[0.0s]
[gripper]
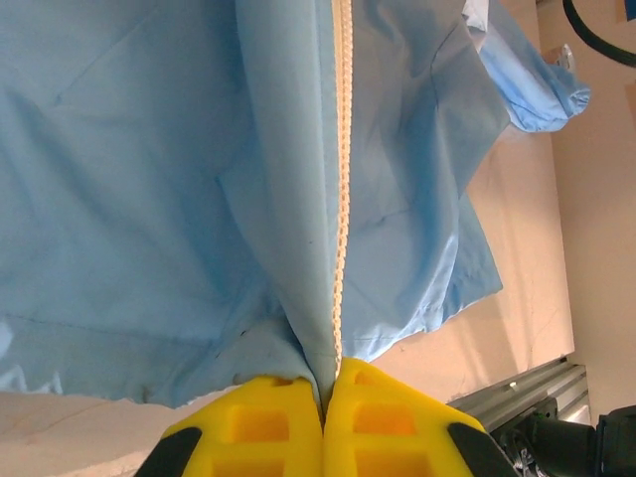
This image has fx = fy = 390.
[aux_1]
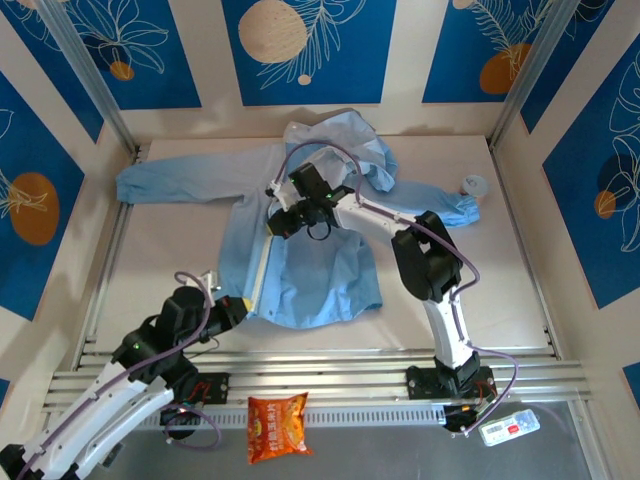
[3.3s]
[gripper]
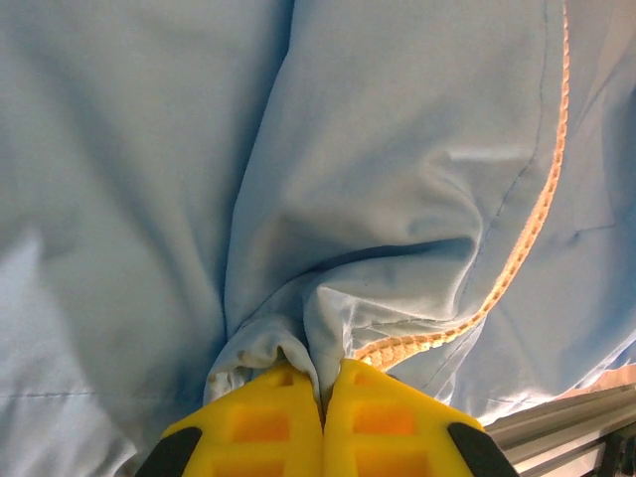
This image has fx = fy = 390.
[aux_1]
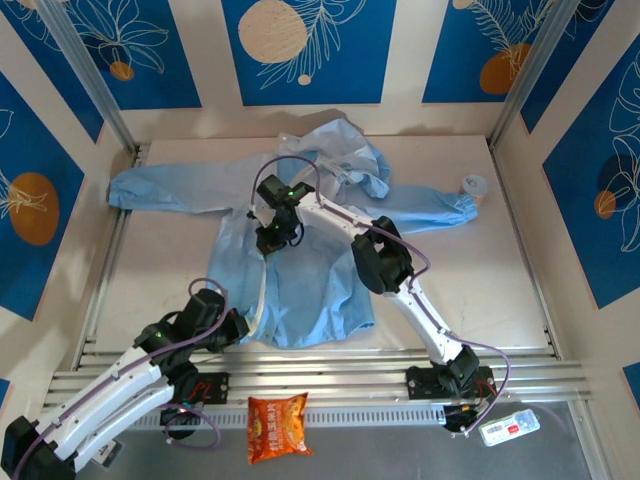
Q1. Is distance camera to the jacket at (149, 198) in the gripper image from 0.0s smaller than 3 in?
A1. Nope.

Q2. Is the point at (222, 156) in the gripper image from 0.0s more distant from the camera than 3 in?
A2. Yep.

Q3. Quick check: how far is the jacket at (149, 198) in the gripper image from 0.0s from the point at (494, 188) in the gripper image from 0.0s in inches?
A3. Around 16.8 in.

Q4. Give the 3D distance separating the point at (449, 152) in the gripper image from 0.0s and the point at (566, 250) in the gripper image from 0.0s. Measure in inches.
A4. Roughly 20.8 in in a straight line.

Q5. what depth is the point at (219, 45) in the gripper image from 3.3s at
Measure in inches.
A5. Estimated at 3.8 in.

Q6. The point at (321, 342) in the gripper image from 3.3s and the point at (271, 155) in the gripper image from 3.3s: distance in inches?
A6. Roughly 1.9 in.

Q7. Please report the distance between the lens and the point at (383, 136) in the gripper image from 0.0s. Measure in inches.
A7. That's 11.9 in.

